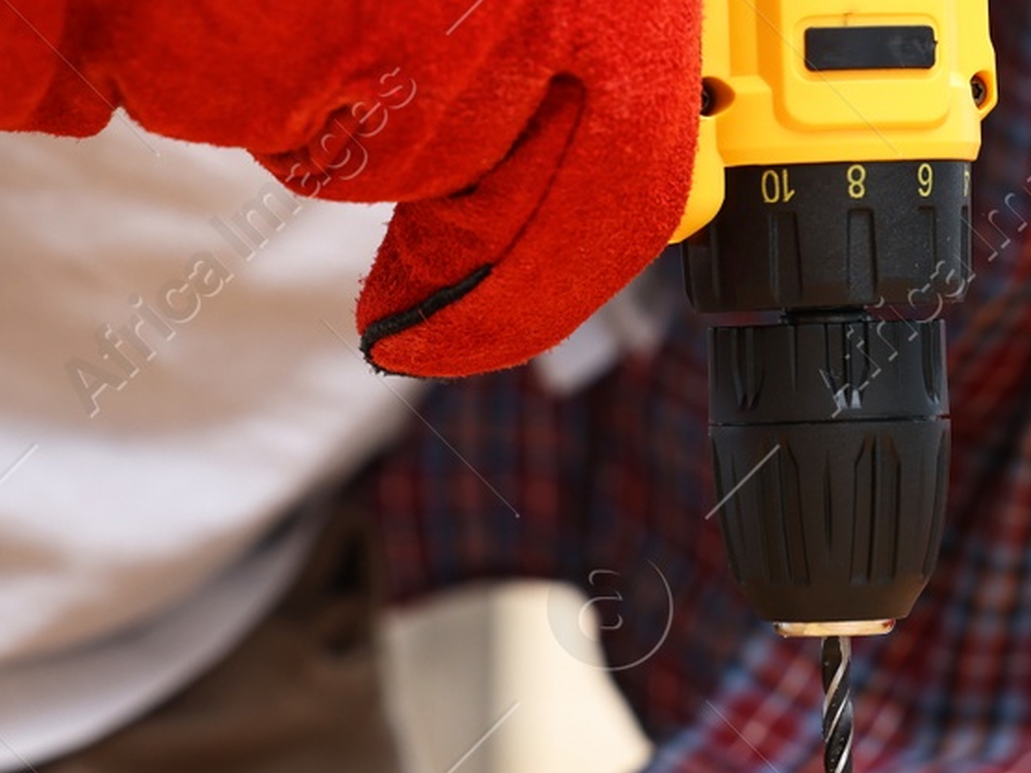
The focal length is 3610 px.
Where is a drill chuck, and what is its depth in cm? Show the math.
Location: (833, 382)
Opposite edges: (827, 633), (833, 164)
Size in pixels = √((833 − 827)² + (633 − 164)²) = 469 px
Real size ≈ 7.0 cm
Distance from the camera = focal length × real size / size in pixels = 3610 × 7.0 / 469 = 53.9 cm
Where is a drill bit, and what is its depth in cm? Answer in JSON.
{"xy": [840, 772], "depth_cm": 55.8}
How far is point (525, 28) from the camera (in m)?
0.483
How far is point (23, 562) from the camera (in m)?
0.742
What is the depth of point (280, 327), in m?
0.741
